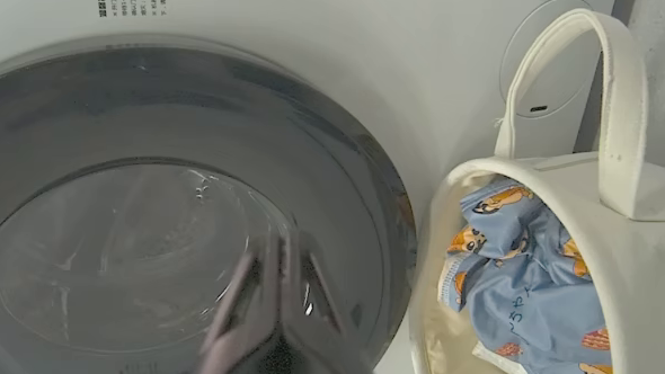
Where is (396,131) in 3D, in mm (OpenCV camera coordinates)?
(57, -51, 507)

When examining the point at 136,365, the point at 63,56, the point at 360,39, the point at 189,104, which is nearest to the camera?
the point at 63,56

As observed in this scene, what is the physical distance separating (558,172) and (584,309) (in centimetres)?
9.7

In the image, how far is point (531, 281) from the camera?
0.448 metres

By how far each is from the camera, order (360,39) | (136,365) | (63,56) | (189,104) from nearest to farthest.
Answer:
(63,56), (189,104), (360,39), (136,365)

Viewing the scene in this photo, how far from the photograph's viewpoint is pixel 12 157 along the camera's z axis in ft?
1.239

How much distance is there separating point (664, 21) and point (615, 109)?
22.0 cm

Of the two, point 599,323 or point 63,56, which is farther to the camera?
point 599,323

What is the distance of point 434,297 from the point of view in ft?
1.957

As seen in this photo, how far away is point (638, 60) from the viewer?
0.365m

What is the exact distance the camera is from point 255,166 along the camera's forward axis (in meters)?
0.448

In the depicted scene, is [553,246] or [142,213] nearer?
[553,246]

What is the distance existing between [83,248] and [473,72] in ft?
1.276

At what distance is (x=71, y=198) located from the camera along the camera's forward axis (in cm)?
45.9

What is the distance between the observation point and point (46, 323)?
51.5cm

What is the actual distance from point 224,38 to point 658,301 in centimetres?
34.3

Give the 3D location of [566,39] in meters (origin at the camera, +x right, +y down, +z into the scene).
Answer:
(0.173, -0.110, 0.425)

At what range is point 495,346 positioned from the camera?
48.2cm

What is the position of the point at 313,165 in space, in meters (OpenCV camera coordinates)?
(-0.015, -0.018, 0.450)

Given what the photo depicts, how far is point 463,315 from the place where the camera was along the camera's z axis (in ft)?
1.979

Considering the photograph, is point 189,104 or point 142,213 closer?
point 189,104

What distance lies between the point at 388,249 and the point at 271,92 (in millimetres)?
194

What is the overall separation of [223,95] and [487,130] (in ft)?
0.884
